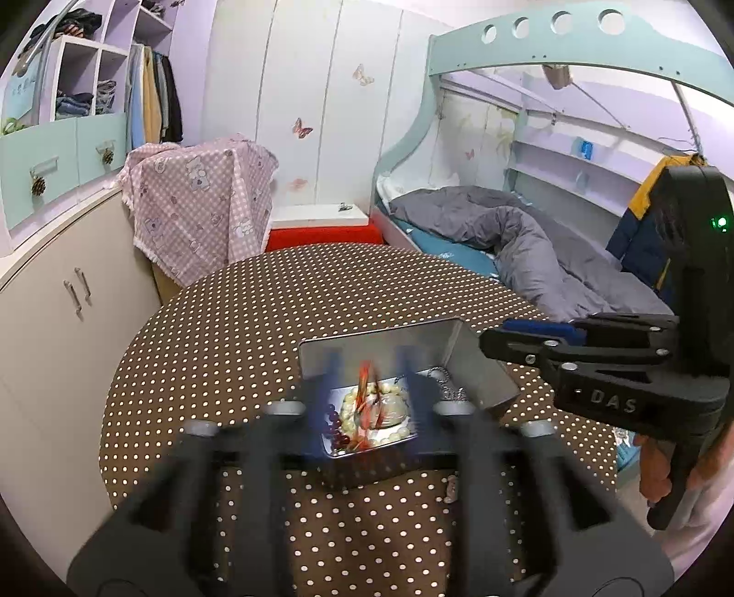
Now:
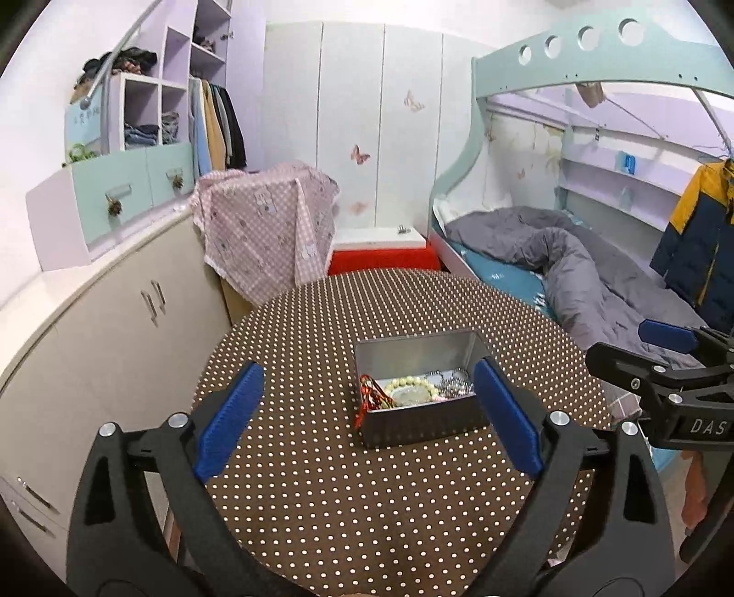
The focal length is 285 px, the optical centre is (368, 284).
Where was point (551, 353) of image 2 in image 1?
hidden
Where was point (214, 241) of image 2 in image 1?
[143, 221]
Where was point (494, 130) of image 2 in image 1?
[445, 109]
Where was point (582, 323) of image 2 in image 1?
[544, 305]
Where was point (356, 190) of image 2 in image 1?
[297, 165]
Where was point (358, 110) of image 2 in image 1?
[303, 82]
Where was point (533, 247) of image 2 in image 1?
[484, 226]
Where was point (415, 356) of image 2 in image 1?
[379, 356]
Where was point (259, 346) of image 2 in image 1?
[179, 340]
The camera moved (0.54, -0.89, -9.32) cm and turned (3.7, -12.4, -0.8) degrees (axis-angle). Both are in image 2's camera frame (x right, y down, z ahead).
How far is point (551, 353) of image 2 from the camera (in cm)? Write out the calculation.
Same point in image 1: hidden, so can't triangulate
Depth ≈ 35.7 cm
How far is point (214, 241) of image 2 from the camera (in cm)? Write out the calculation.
Same point in image 1: (143, 221)
Lens distortion: too large to triangulate
Depth ≈ 108.0 cm
